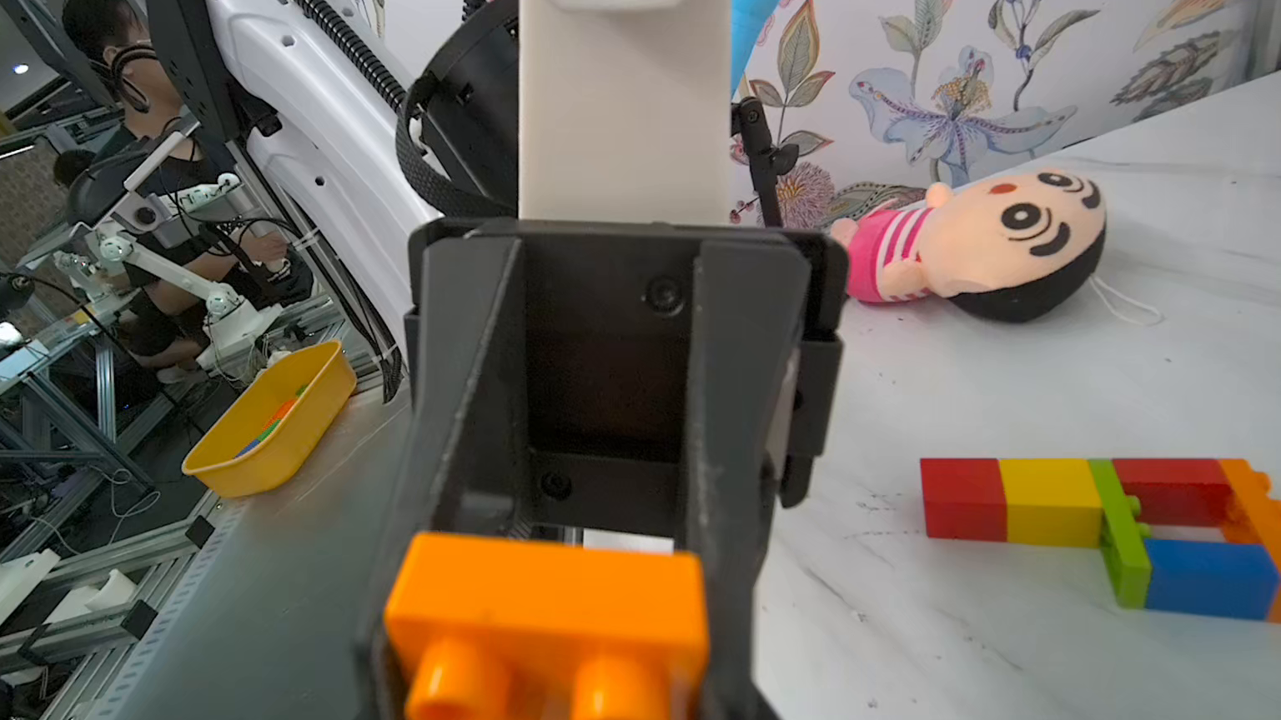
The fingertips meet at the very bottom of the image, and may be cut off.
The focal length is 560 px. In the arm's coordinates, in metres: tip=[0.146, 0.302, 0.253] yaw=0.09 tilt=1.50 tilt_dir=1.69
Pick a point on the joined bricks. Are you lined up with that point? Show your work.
Joined bricks: pixel (1114, 532)
Going straight down, the gripper lands at: (567, 686)
Offset right in the picture ~ 0.202 m
Offset up in the picture ~ 0.139 m
Picture right, in the arm's axes = (cos(yaw), sin(yaw)) = (cos(0.09), sin(0.09)) = (0.996, 0.090)
Picture up, in the arm's axes = (-sin(yaw), cos(yaw)) = (-0.090, 0.996)
Move = offset right * picture right + offset up * picture up = 0.202 * (0.996, 0.090) + 0.139 * (-0.090, 0.996) = (0.189, 0.157) m
Target = tip + move = (0.146, 0.302) + (0.189, 0.157) = (0.335, 0.459) m
Distance to move = sqrt(0.189**2 + 0.157**2) = 0.246 m
Lined up (within 0.02 m)? 0.246 >= 0.02, so no
